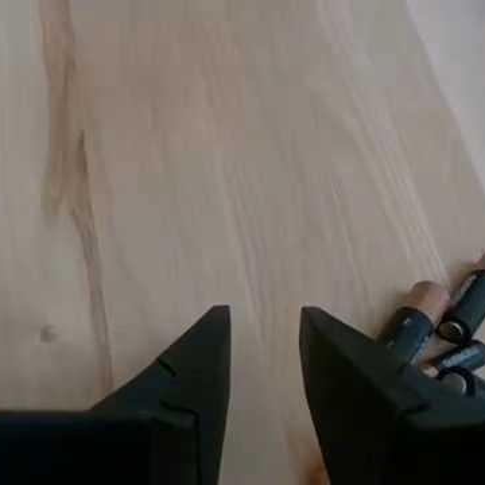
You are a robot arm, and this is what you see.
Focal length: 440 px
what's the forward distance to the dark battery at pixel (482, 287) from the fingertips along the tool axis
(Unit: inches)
2.2
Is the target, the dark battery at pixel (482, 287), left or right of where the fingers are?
right
